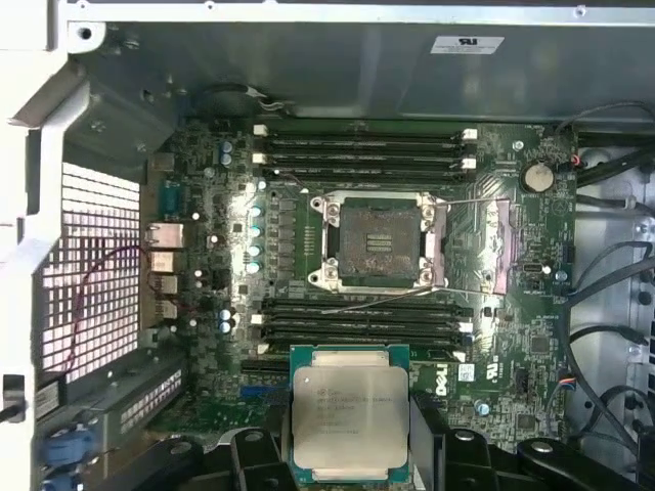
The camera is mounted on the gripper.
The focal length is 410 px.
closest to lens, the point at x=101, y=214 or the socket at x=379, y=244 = The point at x=101, y=214
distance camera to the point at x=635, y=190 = 0.310 metres
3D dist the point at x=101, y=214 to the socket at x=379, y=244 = 0.182 metres
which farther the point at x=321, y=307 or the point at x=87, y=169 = The point at x=321, y=307
